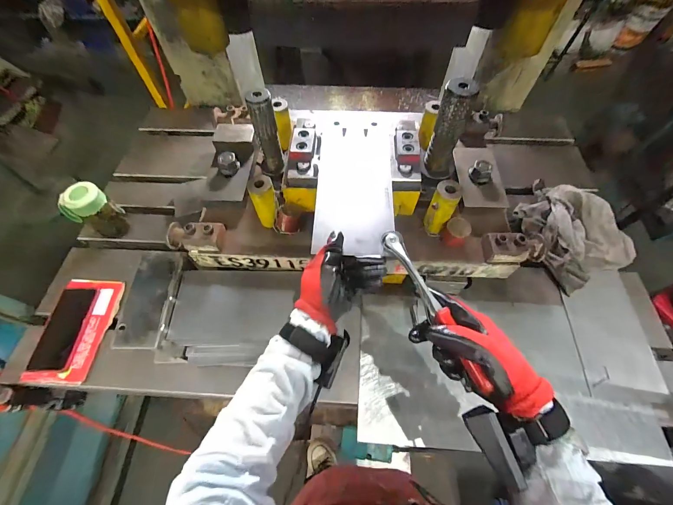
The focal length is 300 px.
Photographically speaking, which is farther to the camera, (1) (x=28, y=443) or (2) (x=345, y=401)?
(1) (x=28, y=443)

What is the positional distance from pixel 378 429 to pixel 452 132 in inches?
19.50

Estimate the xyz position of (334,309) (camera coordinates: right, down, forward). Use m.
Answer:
(-0.003, 0.073, 0.387)

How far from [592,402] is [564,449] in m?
0.337

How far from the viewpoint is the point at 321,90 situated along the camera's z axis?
4.387 feet

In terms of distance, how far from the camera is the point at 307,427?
121.1cm

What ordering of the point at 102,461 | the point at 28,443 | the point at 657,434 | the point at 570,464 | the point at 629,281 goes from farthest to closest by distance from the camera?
the point at 102,461 → the point at 28,443 → the point at 629,281 → the point at 657,434 → the point at 570,464

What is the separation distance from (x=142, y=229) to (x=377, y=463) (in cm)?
113.8

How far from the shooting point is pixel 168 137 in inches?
34.92

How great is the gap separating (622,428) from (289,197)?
27.31 inches

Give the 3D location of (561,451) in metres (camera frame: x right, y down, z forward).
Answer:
(0.214, 0.189, 0.284)

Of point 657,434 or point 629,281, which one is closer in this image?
point 657,434

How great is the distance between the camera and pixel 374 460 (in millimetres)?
1103

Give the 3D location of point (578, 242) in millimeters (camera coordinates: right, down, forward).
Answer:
(497, -20, 616)

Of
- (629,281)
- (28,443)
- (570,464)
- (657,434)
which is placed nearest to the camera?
(570,464)

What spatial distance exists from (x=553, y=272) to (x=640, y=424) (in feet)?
0.928

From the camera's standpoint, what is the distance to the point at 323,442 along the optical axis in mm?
1178

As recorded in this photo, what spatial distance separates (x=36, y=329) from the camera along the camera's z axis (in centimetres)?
58.6

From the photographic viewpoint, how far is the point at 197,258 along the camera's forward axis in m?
0.547

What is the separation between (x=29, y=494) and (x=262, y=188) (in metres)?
1.170

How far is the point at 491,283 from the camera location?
62.5 cm

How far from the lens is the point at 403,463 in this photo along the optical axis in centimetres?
115.2

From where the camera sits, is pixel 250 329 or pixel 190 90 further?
pixel 190 90
